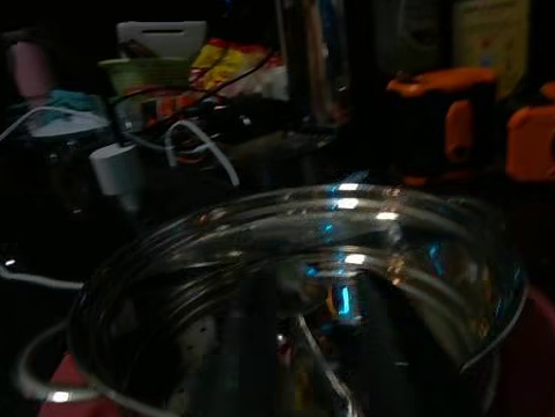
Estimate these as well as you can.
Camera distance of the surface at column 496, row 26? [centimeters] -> 43.3 cm
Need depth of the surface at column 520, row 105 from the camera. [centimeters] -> 35.1 cm
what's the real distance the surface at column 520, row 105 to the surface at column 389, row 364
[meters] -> 0.337 m
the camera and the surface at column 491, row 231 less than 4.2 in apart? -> No
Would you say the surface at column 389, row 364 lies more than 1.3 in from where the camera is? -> Yes
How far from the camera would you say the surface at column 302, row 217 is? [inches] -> 9.9 in
